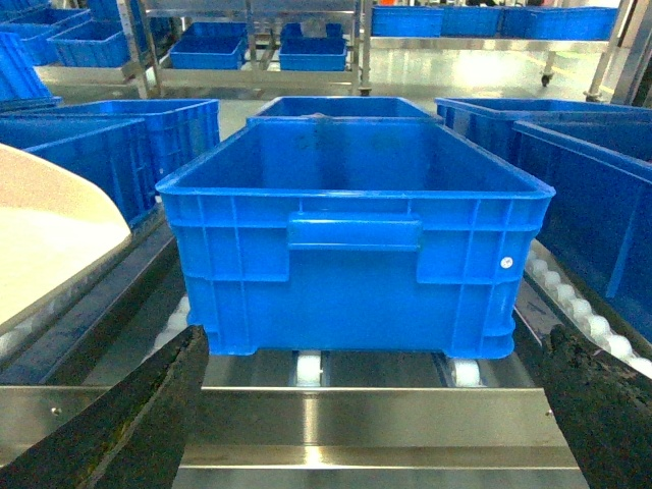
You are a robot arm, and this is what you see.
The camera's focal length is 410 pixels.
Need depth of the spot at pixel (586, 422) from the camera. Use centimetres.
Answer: 8.3 cm
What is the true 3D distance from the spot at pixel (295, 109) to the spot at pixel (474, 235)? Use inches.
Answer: 31.3 in
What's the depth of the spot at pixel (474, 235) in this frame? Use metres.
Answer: 0.332 m
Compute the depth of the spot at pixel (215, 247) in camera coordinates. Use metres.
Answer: 0.336 m
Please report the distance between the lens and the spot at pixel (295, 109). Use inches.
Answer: 40.1 in
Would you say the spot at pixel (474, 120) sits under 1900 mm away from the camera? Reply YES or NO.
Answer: YES
